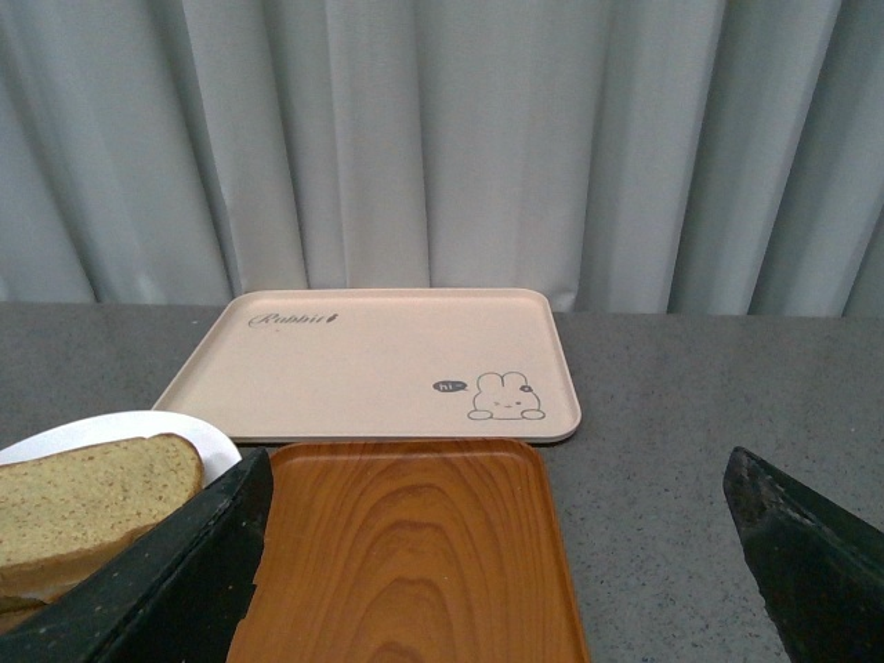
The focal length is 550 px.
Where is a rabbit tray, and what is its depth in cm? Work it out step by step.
Pixel: (375, 361)
Opposite edges: (184, 366), (567, 366)
Apparent size = 567 - 184 = 383 px
True size ≈ 38.0 cm
Distance = focal length · true size / apparent size = 550 · 38.0 / 383 = 54.6 cm
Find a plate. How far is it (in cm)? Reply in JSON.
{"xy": [125, 426], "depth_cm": 43.9}
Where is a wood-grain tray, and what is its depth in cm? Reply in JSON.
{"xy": [399, 551], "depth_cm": 36.7}
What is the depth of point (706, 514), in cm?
39.6
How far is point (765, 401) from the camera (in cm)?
50.8
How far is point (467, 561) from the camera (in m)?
0.360
